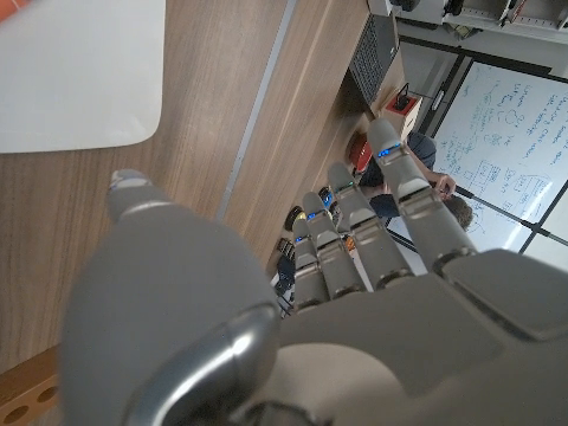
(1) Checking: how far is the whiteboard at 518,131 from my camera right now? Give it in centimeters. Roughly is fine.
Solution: Around 166 cm.
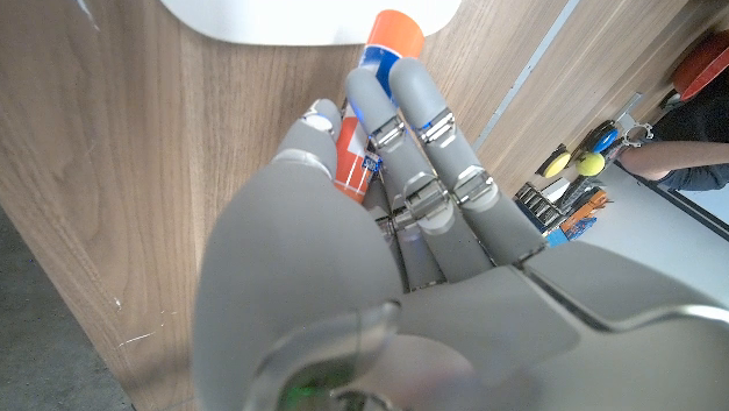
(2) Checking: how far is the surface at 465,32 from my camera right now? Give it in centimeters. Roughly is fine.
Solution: Around 25 cm.
